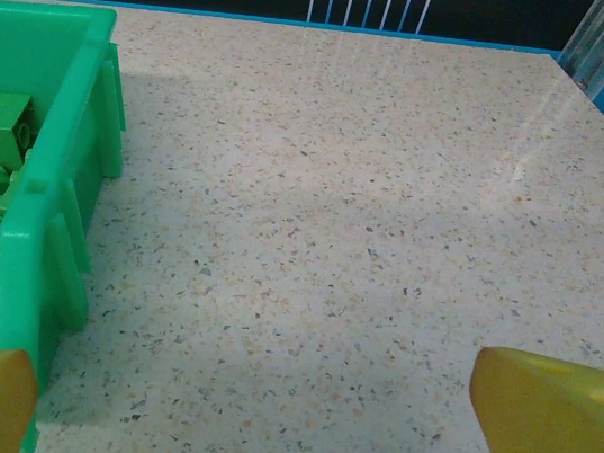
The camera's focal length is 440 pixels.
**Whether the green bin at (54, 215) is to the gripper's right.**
no

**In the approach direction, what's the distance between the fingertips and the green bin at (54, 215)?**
4.6 centimetres

